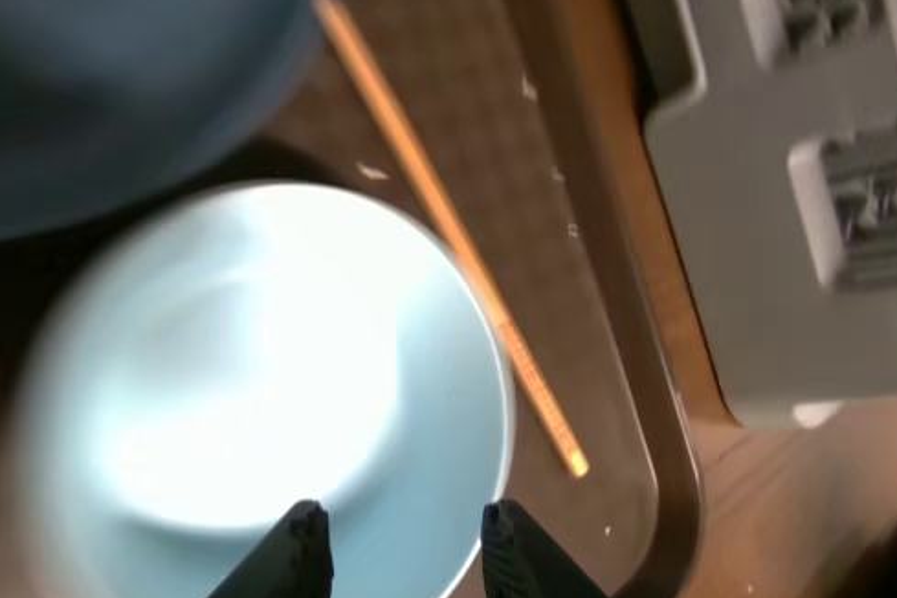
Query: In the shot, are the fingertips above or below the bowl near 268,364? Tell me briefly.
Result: The fingertips appear below the bowl near 268,364 in the shot.
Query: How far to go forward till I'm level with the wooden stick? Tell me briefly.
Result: 6in forward.
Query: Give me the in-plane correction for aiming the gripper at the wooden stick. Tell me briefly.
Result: That's 1in to the left and 3in up.
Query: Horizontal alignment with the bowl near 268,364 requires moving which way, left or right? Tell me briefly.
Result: The answer is left.
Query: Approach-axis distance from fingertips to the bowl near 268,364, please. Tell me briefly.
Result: Close to 4in.
